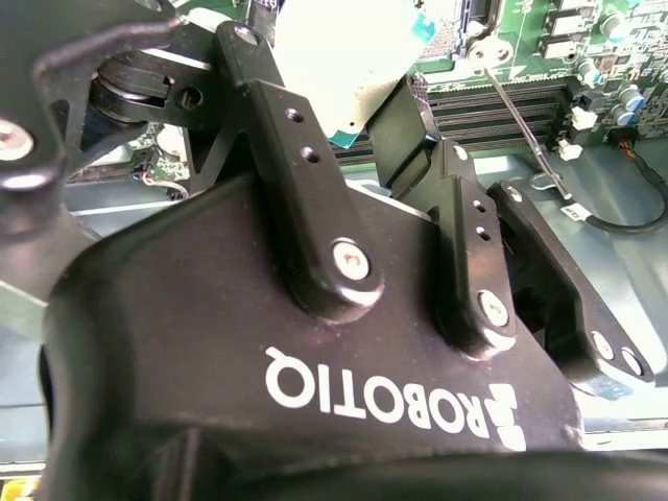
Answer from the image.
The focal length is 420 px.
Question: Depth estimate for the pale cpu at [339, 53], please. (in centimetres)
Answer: 14.4 cm

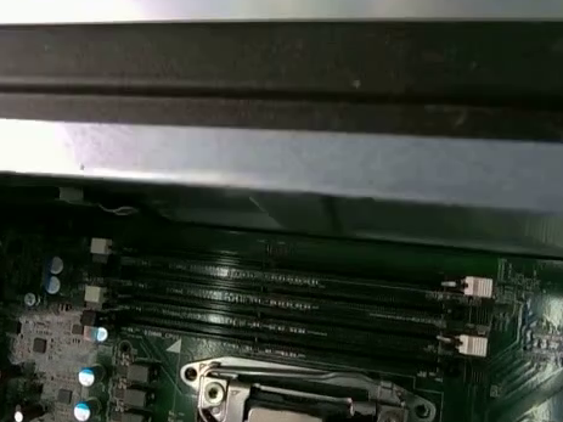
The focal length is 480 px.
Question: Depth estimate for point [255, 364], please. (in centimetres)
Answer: 19.3 cm

